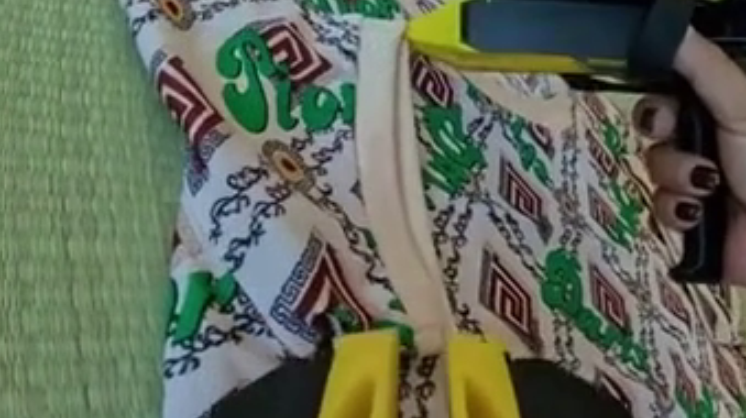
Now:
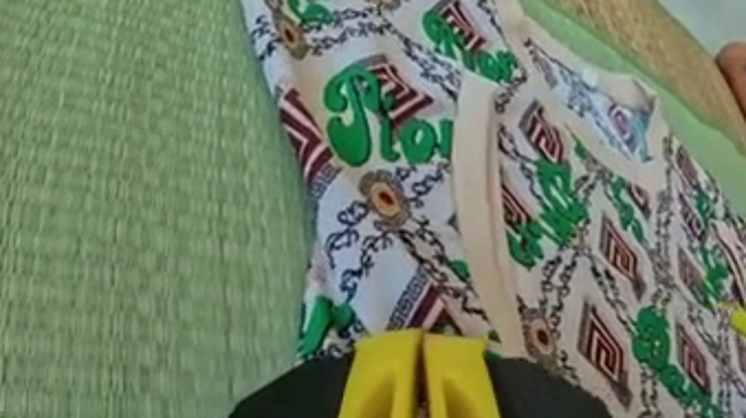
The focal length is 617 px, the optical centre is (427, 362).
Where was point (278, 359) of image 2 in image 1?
[138, 357]
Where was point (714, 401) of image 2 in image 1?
[636, 341]
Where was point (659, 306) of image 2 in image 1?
[568, 248]
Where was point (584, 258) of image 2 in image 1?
[481, 204]
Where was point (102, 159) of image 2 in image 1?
out of view
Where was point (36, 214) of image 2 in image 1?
out of view
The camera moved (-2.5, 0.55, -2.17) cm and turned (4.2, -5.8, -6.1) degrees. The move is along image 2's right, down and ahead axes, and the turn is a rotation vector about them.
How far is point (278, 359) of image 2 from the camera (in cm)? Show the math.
Match in image 1: (138, 357)
Lens distortion: too large to triangulate
Depth: about 24.6 cm
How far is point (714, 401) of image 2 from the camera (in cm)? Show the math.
Match in image 1: (636, 341)
Lens distortion: too large to triangulate
Depth: about 49.9 cm
